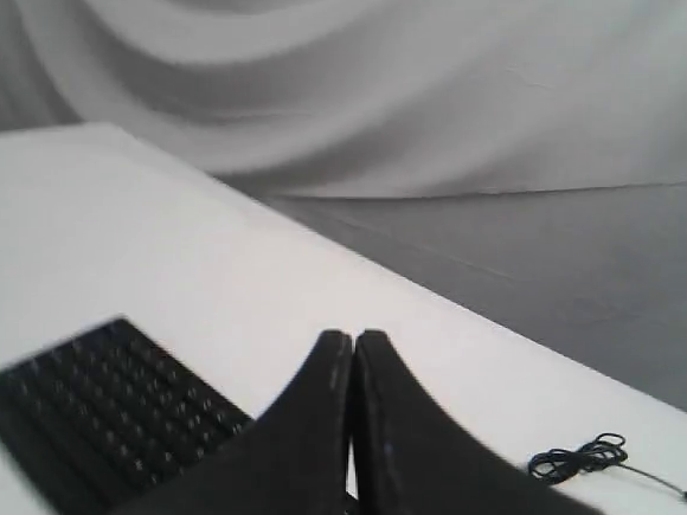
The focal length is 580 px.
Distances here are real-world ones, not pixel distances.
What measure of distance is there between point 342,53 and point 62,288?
0.66 meters

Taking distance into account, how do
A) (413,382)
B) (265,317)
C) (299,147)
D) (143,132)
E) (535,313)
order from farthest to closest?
1. (143,132)
2. (299,147)
3. (535,313)
4. (265,317)
5. (413,382)

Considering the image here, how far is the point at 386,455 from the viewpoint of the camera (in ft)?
0.23

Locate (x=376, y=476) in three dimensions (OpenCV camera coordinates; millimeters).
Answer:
(4, 25, 69)

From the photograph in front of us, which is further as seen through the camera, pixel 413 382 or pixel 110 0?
pixel 110 0

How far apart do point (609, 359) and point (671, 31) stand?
0.53 m

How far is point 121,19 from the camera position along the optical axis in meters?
1.25

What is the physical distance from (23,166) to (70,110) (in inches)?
21.34

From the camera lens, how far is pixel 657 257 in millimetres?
908

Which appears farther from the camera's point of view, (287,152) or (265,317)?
(287,152)

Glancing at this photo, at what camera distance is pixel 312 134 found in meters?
1.18

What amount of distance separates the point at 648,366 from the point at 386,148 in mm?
586

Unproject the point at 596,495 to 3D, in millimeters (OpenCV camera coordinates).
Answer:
(212, 200, 501)

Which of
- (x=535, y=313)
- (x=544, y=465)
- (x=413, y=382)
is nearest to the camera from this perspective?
(x=413, y=382)

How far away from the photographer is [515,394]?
60.7 centimetres

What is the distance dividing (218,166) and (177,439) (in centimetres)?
93.1

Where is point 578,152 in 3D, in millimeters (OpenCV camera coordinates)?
(372, -167, 923)

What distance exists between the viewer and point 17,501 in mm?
431

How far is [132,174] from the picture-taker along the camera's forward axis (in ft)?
3.22

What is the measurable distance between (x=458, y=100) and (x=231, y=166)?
545 millimetres

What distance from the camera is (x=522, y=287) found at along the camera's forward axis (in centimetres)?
106.5

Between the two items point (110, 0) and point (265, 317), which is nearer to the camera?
point (265, 317)

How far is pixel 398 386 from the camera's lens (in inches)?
3.58
